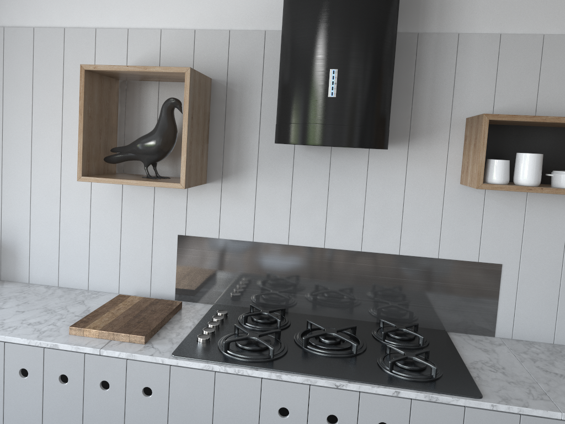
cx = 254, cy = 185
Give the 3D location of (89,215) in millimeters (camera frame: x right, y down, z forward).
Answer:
(-756, 136, 2239)

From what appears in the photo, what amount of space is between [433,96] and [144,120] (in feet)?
4.00

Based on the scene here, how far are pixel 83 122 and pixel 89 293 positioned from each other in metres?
0.81

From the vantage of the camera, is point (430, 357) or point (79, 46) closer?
point (430, 357)

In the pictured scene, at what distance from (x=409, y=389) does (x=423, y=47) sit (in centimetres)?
126

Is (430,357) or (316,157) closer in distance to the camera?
(430,357)

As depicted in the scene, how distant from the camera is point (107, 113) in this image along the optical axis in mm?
2083

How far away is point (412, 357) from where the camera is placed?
63.4 inches

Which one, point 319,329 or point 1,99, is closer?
point 319,329

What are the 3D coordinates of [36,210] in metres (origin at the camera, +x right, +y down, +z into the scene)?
(-1.02, 0.12, 2.29)

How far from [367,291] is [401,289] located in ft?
0.46

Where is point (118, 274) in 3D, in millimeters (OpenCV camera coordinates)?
(-622, 407, 2235)

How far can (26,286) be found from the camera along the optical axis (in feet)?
7.45

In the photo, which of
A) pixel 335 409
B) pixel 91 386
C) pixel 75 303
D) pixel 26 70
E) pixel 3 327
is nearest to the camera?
pixel 335 409

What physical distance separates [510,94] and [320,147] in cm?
75

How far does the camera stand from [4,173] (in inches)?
90.7

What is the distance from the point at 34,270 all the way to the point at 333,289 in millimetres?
1400

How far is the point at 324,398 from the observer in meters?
1.52

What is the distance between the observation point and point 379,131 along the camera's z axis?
1655mm

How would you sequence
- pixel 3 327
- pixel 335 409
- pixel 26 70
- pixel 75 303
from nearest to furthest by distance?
pixel 335 409
pixel 3 327
pixel 75 303
pixel 26 70

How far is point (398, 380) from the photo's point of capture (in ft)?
5.02

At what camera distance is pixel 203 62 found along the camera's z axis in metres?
2.09

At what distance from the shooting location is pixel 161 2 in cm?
211
